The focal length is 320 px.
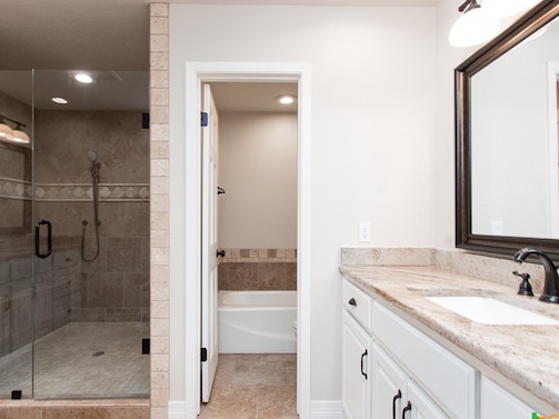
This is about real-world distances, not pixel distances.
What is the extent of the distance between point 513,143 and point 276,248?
8.18 feet

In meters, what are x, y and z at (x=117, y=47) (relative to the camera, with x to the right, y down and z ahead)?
(-1.22, -1.22, 2.34)

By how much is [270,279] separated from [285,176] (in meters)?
1.15

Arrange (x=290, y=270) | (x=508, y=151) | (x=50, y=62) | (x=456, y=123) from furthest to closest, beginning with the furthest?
(x=290, y=270) → (x=50, y=62) → (x=456, y=123) → (x=508, y=151)

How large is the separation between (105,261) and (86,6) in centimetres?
213

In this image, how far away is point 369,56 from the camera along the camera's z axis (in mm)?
1953

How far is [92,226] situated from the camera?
3.04 metres

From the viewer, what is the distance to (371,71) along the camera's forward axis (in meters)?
1.96

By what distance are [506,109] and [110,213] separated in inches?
120

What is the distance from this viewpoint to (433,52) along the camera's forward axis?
1983mm

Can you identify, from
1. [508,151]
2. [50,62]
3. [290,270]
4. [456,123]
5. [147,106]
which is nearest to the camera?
[508,151]

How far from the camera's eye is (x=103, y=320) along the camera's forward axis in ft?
9.88

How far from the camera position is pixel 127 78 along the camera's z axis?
2216 mm

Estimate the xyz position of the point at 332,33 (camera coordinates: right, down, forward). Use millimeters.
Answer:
(318, -1060, 1934)

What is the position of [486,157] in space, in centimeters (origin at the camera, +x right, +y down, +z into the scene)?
(100, -25, 159)

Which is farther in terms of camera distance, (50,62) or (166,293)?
(50,62)

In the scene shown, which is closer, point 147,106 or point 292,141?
point 147,106

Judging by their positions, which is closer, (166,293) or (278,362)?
(166,293)

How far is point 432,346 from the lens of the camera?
3.02 feet

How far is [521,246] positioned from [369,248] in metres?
0.75

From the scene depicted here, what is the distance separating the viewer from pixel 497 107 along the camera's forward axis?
1.51 metres

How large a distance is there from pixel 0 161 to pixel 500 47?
3.36m

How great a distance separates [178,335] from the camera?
187 cm
